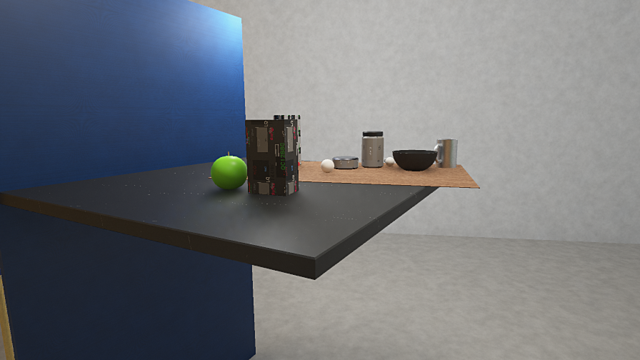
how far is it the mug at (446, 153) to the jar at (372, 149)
Approx. 23.2 centimeters.

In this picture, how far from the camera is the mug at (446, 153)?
Approx. 115.0 centimeters.

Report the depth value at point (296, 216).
Approx. 60.8 centimeters.

